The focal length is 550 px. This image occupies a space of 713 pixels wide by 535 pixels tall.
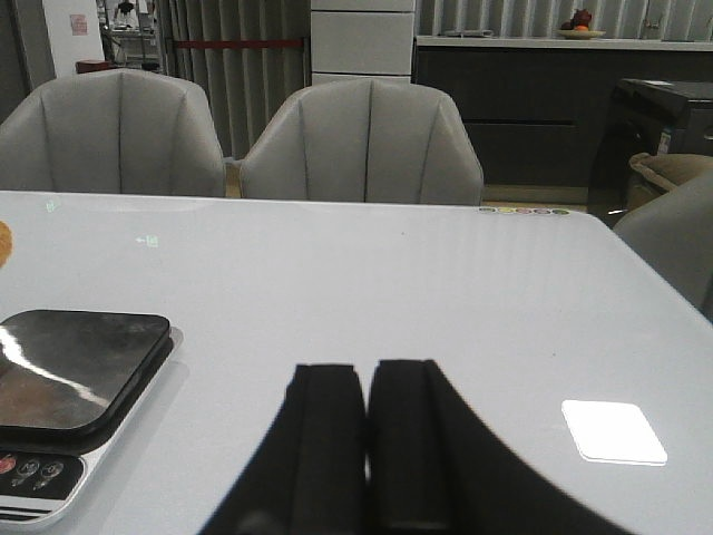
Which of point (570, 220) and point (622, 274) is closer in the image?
point (622, 274)

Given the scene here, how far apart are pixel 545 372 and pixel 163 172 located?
3.048ft

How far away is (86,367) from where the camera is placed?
39.1cm

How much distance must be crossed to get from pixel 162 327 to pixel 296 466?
0.39 metres

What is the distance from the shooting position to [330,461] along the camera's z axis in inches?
3.21

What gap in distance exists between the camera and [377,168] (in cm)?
115.3

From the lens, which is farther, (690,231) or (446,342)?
(690,231)

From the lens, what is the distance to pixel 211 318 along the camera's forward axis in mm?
535

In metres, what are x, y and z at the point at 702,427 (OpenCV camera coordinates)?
(0.254, 0.125, 0.401)

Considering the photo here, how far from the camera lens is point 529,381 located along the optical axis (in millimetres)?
448

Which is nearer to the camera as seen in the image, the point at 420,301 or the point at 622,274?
the point at 420,301

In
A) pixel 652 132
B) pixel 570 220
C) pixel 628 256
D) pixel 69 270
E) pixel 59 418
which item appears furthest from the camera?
pixel 652 132

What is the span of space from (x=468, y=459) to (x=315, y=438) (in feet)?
0.08

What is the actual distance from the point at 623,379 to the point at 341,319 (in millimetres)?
250

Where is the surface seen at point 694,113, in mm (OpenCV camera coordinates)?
(963, -398, 1559)

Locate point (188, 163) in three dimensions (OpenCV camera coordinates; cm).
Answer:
(-32.9, -18.2, 110.2)

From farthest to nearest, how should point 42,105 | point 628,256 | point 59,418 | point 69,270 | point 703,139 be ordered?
point 703,139 > point 42,105 > point 628,256 > point 69,270 > point 59,418

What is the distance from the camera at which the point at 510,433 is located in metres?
0.39

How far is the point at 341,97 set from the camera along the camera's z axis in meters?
1.15

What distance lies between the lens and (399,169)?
1.13 m

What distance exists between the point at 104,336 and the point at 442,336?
289mm

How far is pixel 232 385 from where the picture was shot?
434 millimetres

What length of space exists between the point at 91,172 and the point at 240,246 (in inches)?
25.33
